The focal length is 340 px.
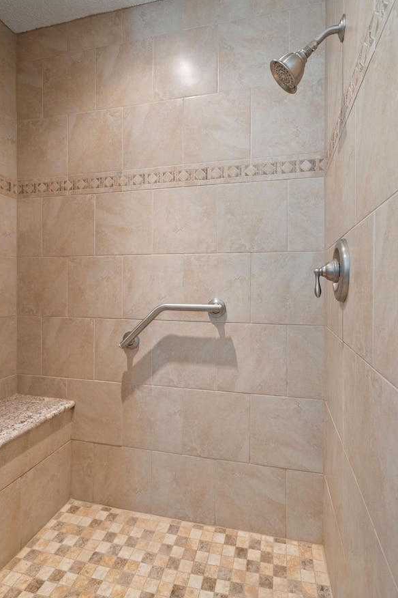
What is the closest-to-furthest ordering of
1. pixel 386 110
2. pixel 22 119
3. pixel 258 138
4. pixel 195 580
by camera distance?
pixel 386 110, pixel 195 580, pixel 258 138, pixel 22 119

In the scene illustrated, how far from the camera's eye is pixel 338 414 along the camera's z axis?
1019mm

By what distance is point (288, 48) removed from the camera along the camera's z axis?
1356mm

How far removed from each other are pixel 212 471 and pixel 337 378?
0.72 meters

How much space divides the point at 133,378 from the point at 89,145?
1095mm

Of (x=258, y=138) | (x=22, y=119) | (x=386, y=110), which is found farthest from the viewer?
(x=22, y=119)

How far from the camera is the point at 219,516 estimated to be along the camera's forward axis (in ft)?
4.71

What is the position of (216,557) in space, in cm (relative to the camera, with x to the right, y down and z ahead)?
(6, 96, 126)

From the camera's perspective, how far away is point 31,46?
1688 millimetres

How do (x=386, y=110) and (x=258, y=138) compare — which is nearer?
(x=386, y=110)

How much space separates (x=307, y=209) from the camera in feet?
4.38

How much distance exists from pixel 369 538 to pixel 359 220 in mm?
659

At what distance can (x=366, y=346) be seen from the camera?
28.1 inches

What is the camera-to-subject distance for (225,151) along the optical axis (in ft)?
4.68

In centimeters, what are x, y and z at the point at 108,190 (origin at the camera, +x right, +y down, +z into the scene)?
(-41, -49, 157)

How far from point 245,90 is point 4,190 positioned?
1186 mm

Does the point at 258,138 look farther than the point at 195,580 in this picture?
Yes

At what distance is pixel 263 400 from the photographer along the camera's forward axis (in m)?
1.39

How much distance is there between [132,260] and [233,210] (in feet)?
1.62

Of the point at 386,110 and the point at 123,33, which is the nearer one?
the point at 386,110

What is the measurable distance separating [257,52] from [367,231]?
110cm

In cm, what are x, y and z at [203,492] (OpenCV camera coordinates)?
(2, 83, 145)

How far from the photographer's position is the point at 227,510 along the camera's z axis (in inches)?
56.1
